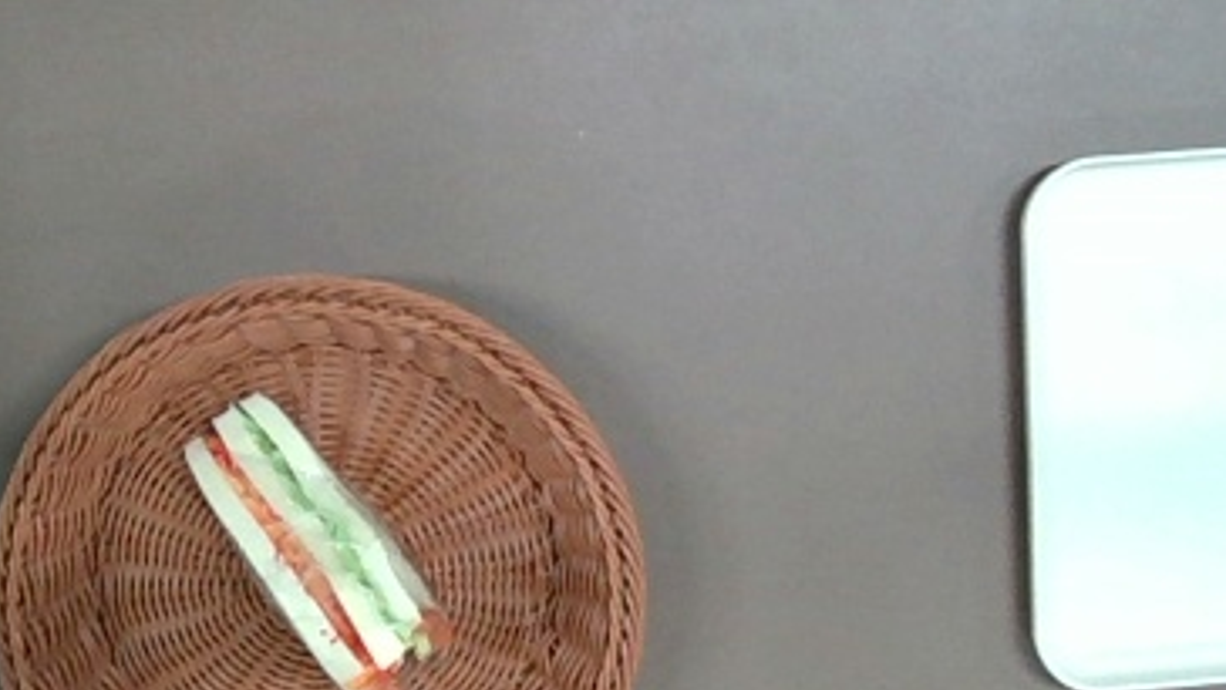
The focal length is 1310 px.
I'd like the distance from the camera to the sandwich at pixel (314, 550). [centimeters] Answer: Looks like 54 centimeters.
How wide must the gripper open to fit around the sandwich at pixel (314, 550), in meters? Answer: Just about 0.05 meters.
